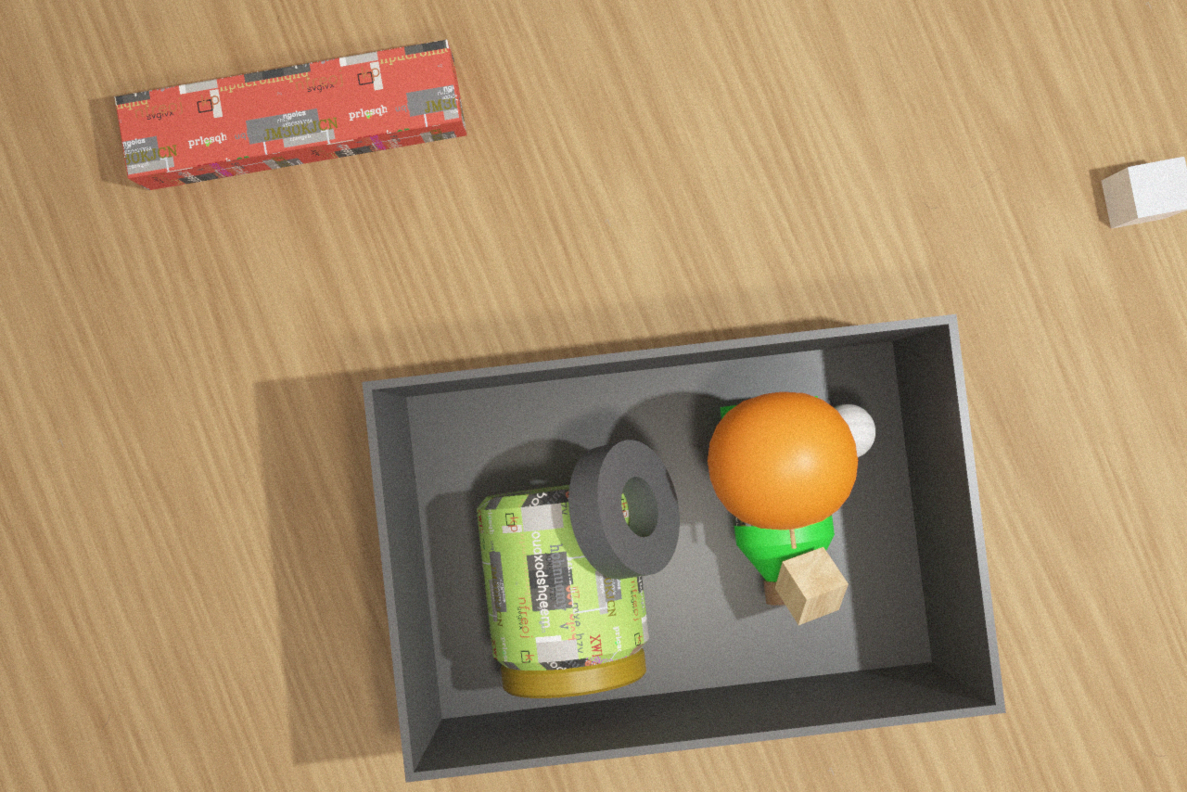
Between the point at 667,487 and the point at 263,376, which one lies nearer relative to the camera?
the point at 667,487

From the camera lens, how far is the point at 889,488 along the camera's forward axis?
29.10 inches

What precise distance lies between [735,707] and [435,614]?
0.607 ft

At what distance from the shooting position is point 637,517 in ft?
2.203

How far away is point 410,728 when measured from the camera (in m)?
0.623

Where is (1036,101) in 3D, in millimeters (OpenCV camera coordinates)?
(267, -177, 750)

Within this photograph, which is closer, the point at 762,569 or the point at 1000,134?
the point at 762,569

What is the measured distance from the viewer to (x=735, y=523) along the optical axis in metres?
0.705

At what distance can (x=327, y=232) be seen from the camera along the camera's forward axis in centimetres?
74.7

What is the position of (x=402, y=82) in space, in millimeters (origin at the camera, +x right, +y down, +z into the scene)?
(-110, -180, 713)

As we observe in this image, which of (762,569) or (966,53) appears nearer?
(762,569)

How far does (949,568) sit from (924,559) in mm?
51

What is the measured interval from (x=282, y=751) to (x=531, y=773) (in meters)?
0.148

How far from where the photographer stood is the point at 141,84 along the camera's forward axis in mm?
749

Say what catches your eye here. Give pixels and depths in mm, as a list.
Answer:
- box [290, 116]: 712 mm
- block [1146, 192]: 711 mm

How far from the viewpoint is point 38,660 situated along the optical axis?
0.738 m

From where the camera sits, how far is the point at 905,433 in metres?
0.736

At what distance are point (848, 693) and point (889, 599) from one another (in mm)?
79
